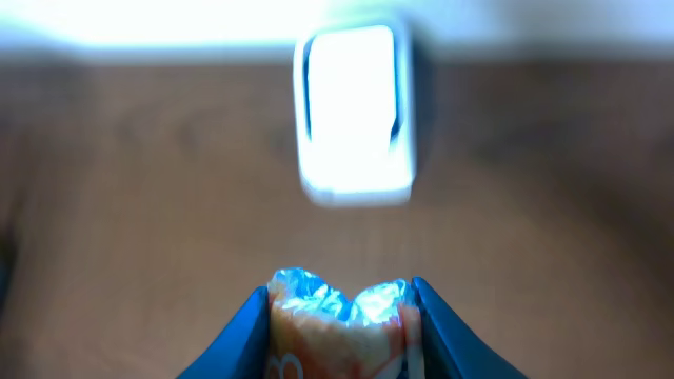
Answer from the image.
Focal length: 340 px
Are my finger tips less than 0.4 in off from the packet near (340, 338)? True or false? False
